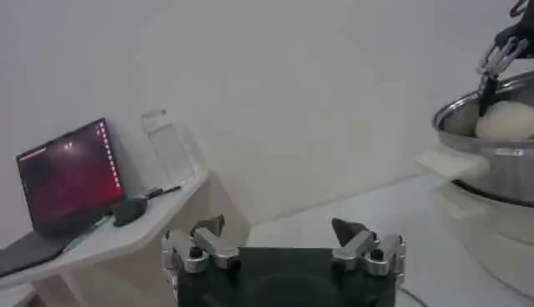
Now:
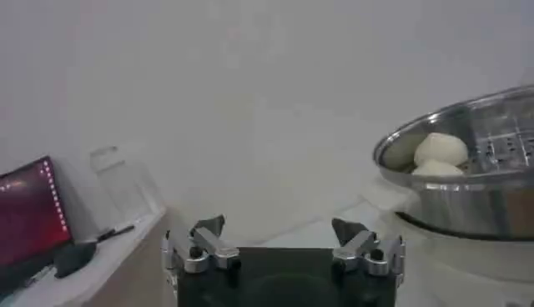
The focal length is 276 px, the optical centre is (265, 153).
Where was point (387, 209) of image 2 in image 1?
[450, 177]
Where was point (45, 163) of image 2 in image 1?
[101, 124]
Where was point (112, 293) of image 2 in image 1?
[157, 247]
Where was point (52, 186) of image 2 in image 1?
[107, 146]
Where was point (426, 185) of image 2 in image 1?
[496, 151]
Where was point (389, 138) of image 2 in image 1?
[451, 106]
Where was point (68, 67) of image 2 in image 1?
[122, 32]
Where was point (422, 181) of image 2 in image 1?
[493, 146]
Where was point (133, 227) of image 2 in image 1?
[180, 187]
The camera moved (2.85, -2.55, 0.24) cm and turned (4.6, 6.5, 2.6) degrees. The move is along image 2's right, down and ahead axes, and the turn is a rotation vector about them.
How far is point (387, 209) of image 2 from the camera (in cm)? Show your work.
Match in image 1: (450, 177)
Lens distortion: small
Corrected for the turn = (450, 177) rotated by (-4.6, -6.5, -2.6) degrees = (410, 190)
Shift in x = 410 - 387 = 23 px
Pixels from centre = 410 - 265 = 145 px
Depth = (focal length * move right - pixels from centre * move ahead) / shift = (276 * 2.85 - 145 * 0.24) / 23 = (786.6 - 34.8) / 23 = 751.8 / 23 = 32.7 cm
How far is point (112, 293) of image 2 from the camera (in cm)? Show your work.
Match in image 1: (157, 247)
Lens distortion: small
Corrected for the turn = (157, 247) rotated by (-4.6, -6.5, -2.6) degrees = (120, 284)
Shift in y = 284 - 293 = -9 px, too small to triangulate
Estimated depth ~ 82.9 cm
